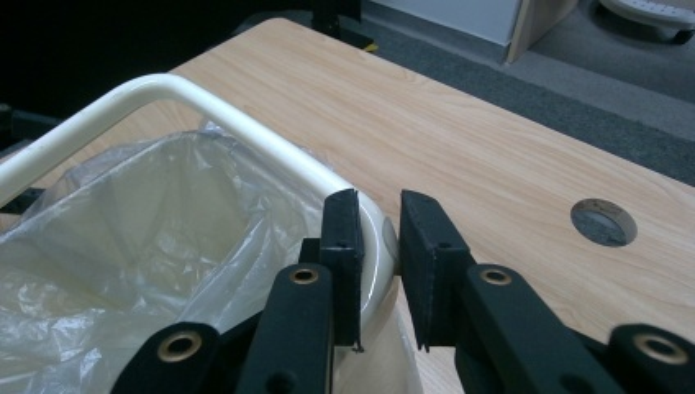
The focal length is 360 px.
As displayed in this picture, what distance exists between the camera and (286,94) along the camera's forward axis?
0.45 metres

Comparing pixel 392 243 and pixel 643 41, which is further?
pixel 643 41

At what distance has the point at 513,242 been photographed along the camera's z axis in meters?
0.30

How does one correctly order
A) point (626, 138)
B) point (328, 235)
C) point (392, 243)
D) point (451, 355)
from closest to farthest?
point (328, 235) < point (392, 243) < point (451, 355) < point (626, 138)

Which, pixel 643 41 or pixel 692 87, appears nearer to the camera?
pixel 692 87

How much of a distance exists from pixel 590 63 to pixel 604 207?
1.40 meters

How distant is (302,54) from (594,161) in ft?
1.26

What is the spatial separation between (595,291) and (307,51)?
0.45 m

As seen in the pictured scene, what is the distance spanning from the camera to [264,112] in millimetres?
433

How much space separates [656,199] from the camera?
30.9 cm

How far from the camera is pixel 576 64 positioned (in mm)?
1388

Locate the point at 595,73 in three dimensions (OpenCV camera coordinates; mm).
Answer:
(948, -470, 1345)

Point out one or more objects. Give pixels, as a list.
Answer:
- plastic bag (123, 247)

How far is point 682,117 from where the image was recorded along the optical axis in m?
1.17

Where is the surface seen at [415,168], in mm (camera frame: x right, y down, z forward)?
(69, -28, 357)

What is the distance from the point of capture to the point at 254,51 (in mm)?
523

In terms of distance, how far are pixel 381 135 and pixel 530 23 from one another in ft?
4.34

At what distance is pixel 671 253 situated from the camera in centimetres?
27.8
